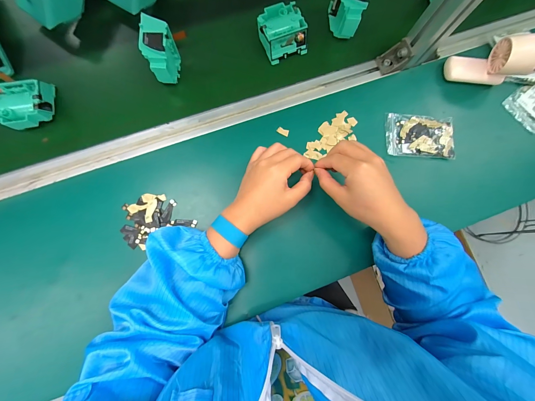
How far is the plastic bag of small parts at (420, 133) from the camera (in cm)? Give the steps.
Edges: (385, 134), (453, 137)
True size ≈ 11.8 cm
Size in pixels = sqrt((453 - 385)^2 + (137 - 134)^2) = 68 px
Focal length ≈ 250 px
Depth = focal length * true size / size in pixels = 250 * 11.8 / 68 = 43.4 cm
